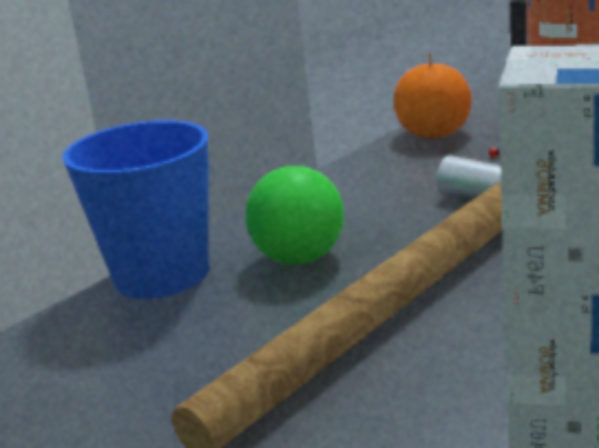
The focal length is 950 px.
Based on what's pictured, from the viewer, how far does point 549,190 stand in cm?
26.0

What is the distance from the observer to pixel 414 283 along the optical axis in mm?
489

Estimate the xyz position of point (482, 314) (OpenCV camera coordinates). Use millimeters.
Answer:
(94, 47, 483)

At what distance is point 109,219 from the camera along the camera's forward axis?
51.7 cm

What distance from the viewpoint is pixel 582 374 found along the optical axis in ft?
0.93

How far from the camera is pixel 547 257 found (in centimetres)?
26.9

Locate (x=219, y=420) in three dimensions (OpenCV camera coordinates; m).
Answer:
(-0.032, 0.081, 0.400)

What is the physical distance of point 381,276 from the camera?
1.575 ft

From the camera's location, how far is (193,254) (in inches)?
21.24

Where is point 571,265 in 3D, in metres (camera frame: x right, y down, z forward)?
(0.078, 0.012, 0.269)

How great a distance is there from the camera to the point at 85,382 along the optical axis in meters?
0.47

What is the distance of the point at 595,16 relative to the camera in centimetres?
65.2

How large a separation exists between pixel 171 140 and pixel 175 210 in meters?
0.06
